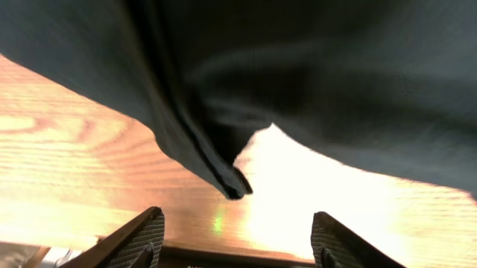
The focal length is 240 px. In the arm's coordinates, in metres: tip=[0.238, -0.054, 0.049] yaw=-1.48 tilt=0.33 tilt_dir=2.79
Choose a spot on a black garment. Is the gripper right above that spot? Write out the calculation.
Black garment: pixel (350, 70)
Where the gripper would land: (253, 122)
Offset right in the picture ≈ 0.043 m
Offset up in the picture ≈ 0.036 m
Picture right, in the arm's axes = (cos(yaw), sin(yaw)) = (cos(-1.48), sin(-1.48)) = (0.091, -0.996)
Picture up, in the arm's axes = (-sin(yaw), cos(yaw)) = (0.996, 0.091)
Move = offset right × picture right + offset up × picture up = 0.043 × (0.091, -0.996) + 0.036 × (0.996, 0.091) = (0.040, -0.040) m
New position = tip + move = (0.238, -0.054) + (0.040, -0.040) = (0.278, -0.094) m
Distance to move = √(0.040² + (-0.040)²) = 0.057 m
Lined up (within 0.02 m)? 0.057 ≥ 0.02, so no
